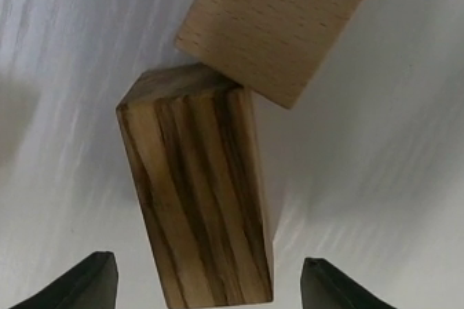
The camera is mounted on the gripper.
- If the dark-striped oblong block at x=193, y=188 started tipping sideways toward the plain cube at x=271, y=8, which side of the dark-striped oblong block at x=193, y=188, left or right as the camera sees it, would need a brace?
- right
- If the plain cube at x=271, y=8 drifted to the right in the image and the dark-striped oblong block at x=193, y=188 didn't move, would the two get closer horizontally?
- no
